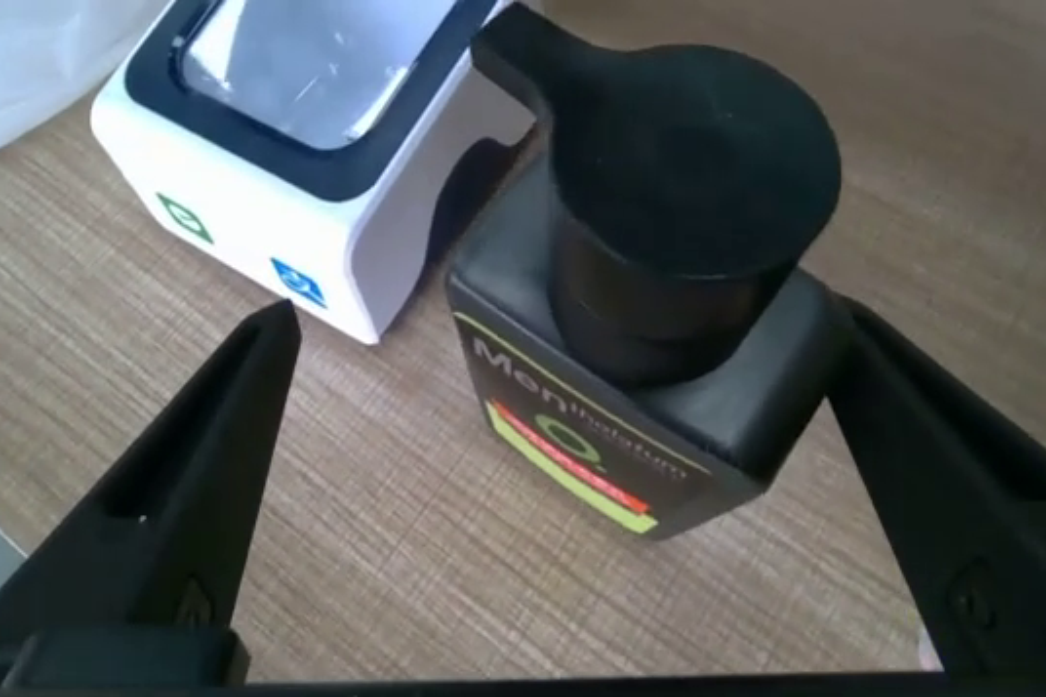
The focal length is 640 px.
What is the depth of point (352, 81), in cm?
16.7
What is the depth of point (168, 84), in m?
0.17
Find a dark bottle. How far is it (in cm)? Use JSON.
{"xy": [656, 338], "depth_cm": 7.6}
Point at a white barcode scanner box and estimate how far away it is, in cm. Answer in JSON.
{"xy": [309, 133], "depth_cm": 16.4}
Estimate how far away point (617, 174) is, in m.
0.07
